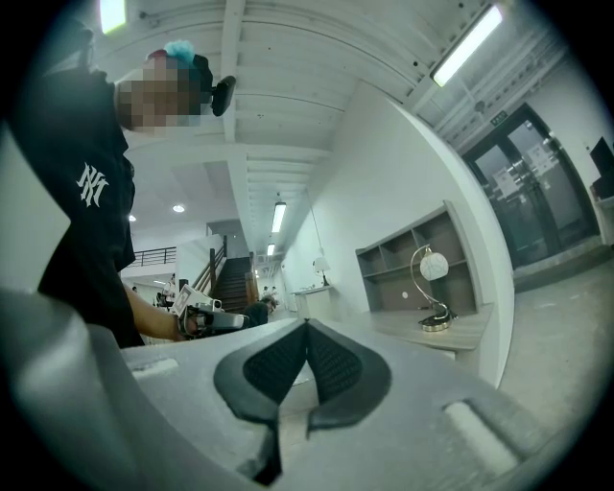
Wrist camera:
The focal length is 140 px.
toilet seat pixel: toilet seat not visible
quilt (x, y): no quilt in view
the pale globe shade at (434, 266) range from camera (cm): 52
